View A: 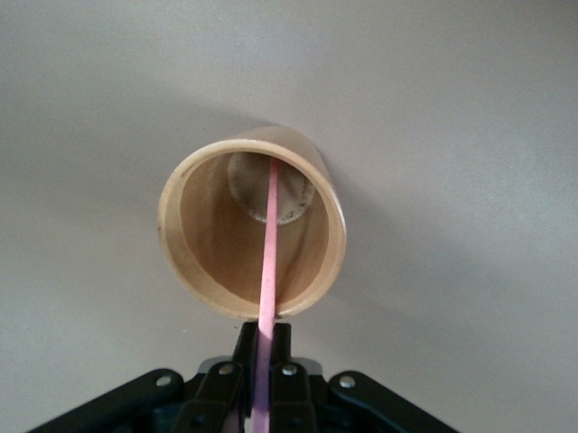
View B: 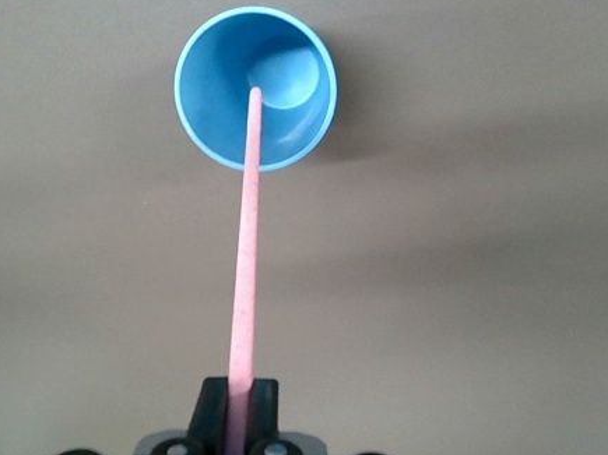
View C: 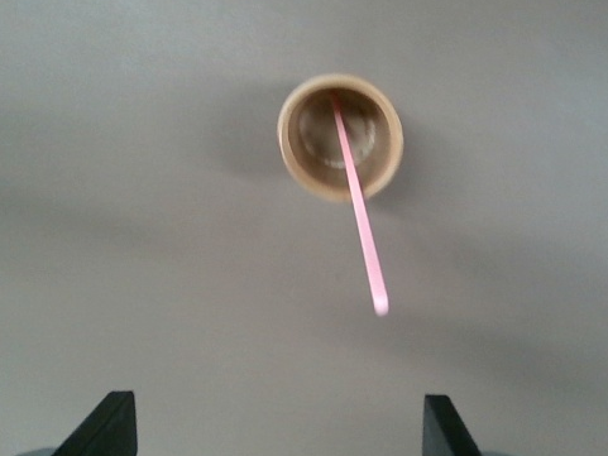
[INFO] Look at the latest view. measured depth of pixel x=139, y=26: 0.430 m.
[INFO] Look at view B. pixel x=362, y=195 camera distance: 0.382 m.
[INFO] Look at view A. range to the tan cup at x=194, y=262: 0.164 m.
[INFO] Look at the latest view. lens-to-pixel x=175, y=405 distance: 0.522 m.
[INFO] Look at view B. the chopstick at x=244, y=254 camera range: 0.195 m.
